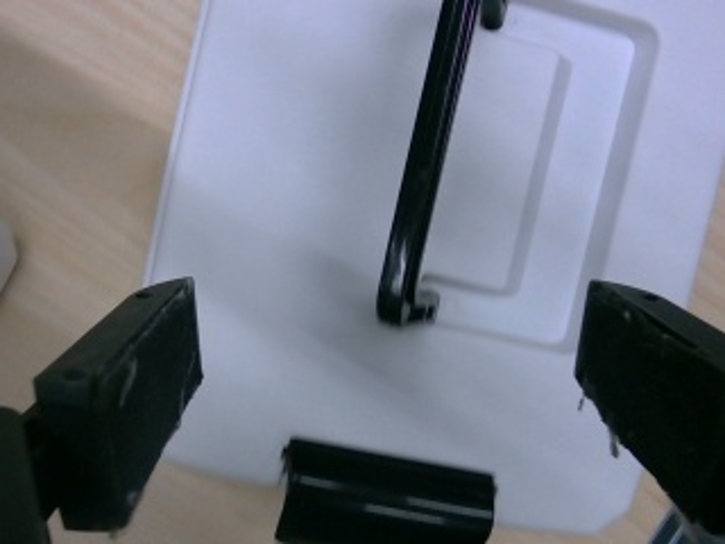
Query: From this vantage point, how far off is the black latch at (388, 504)? Answer in a sentence.
Result: The estimated depth of the black latch at (388, 504) from the camera is 15.2 cm.
Query: depth from camera for the point at (533, 481)
Answer in a sentence.
Result: From where the picture was taken, the point at (533, 481) is about 16.3 cm away.
Query: The point at (195, 62) to the point at (610, 415), how far? Answer in a sentence.
Result: The point at (195, 62) and the point at (610, 415) are 14.2 cm apart.
Query: The point at (556, 187) closer than the point at (610, 415)?
Result: No
Query: Estimate how far from the lens the point at (105, 379) is. Answer in a sentence.
Result: The distance between the lens and the point at (105, 379) is 6.3 cm.
Query: distance camera the point at (75, 153)
Answer in a sentence.
Result: The distance from the camera to the point at (75, 153) is 16.6 cm.
